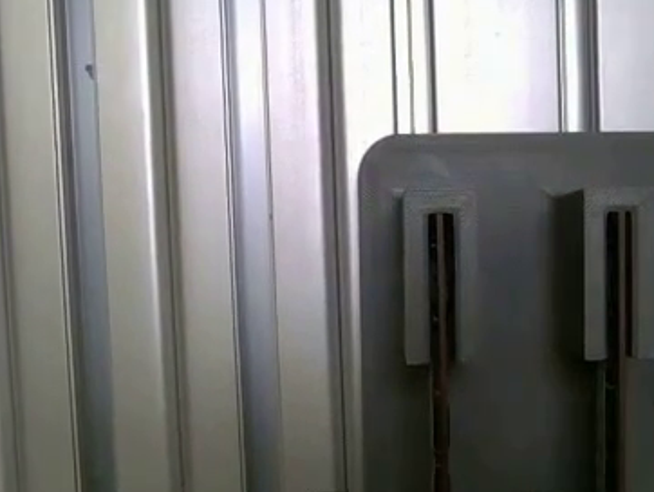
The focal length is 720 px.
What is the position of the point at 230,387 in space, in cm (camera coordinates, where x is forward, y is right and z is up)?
(17.3, -2.3, -3.4)

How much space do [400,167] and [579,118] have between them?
1.80 inches

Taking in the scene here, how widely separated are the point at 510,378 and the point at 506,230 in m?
0.03

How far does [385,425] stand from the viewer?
163mm

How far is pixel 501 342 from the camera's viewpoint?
16.0cm

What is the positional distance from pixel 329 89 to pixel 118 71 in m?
0.05

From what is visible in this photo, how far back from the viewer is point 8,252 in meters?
0.18

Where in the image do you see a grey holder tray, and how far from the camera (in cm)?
[537, 214], 15.9 cm

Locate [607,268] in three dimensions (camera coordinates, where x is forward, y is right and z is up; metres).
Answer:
(0.141, 0.057, -0.005)

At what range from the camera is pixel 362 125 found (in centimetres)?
17.2

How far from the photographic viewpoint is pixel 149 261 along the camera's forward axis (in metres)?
0.17

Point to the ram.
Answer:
(439,377)

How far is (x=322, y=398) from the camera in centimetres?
17.1

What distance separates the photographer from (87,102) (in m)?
0.18

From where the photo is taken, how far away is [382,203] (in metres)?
0.16

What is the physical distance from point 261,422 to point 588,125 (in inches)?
4.17
